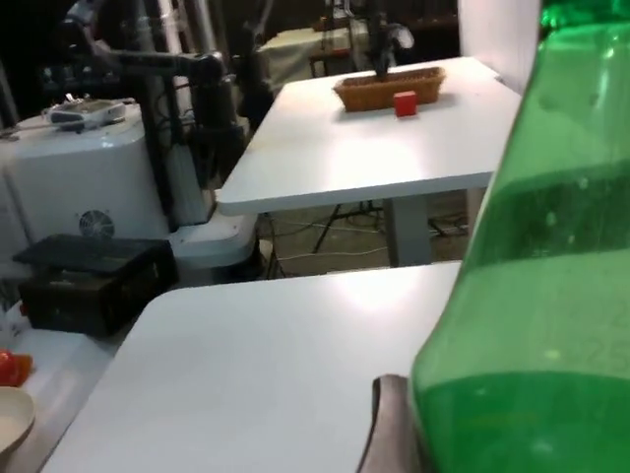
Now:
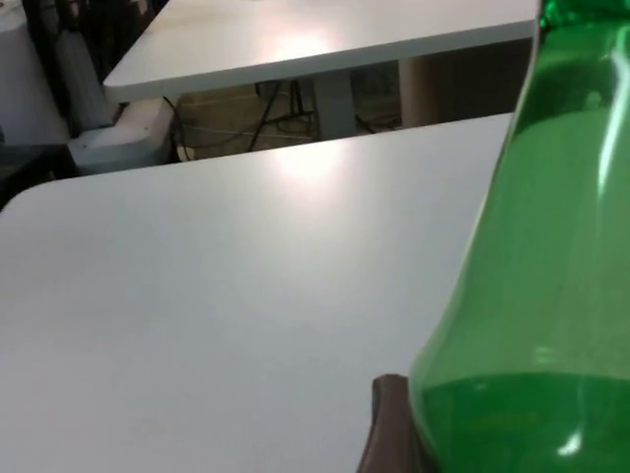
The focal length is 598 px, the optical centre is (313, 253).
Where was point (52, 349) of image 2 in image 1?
[196, 437]
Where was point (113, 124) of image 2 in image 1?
[207, 221]
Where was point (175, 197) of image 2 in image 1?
[282, 311]
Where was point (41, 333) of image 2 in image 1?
[186, 423]
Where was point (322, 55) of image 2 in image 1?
[401, 183]
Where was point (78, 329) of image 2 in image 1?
[214, 422]
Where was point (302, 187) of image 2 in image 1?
[388, 309]
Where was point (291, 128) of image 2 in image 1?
[360, 222]
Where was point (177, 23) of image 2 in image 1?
[273, 143]
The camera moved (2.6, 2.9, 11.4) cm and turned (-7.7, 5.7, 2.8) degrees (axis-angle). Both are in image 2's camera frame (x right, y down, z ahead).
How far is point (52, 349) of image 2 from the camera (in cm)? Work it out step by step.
Match in image 1: (196, 437)
Lens distortion: small
Without the rotation = (196, 437) rotated by (7.7, -5.7, -2.8) degrees = (145, 362)
Disparity in x = 145 - 52 = 93 px
Pixels from centre = 145 - 313 = -168 px
Depth = (focal length * move right - pixels from centre * move ahead) / disparity = (598 * 2.6 - (-168) * 11.4) / 93 = (1554.8 - (-1915.2)) / 93 = 3470 / 93 = 37.3 cm
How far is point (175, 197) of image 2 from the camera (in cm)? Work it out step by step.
Match in image 1: (282, 311)
Lens distortion: small
Without the rotation = (282, 311) rotated by (7.7, -5.7, -2.8) degrees = (223, 234)
Disparity in x = 223 - 175 = 48 px
Pixels from centre = 223 - 313 = -90 px
Depth = (focal length * move right - pixels from centre * move ahead) / disparity = (598 * 2.6 - (-90) * 11.4) / 48 = (1554.8 - (-1026)) / 48 = 2580.8 / 48 = 53.8 cm
